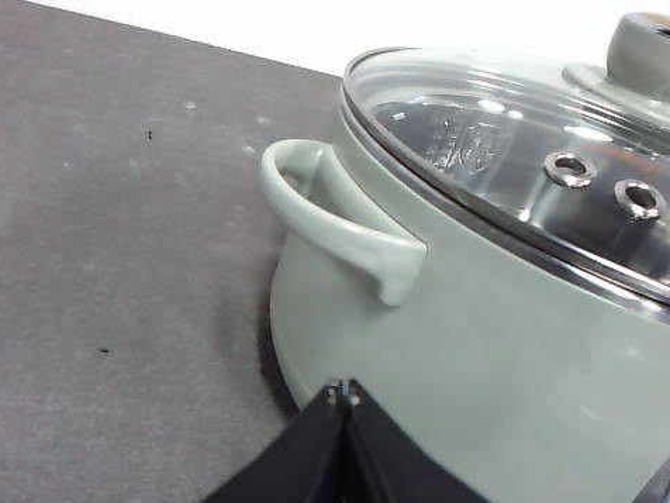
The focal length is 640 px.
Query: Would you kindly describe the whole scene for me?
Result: A pale green pot with a clear lid stands on a grey surface, with one of its side handles facing the camera. The dark tips of a gripper reach in from the bottom edge, and the background at the top is bright white.
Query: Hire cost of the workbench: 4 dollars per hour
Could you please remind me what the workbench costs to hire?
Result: The workbench costs 4 dollars per hour to hire.
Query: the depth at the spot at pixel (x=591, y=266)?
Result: Maybe 7.2 inches.
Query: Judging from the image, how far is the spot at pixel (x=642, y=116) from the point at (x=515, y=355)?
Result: 4.6 inches or so.
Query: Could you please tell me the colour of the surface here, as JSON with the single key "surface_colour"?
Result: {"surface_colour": "grey"}
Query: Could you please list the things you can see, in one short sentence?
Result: I can see a pot with a see-through lid and the dark tips of a gripper.
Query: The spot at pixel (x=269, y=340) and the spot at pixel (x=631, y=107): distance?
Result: Estimated: 7.9 inches.
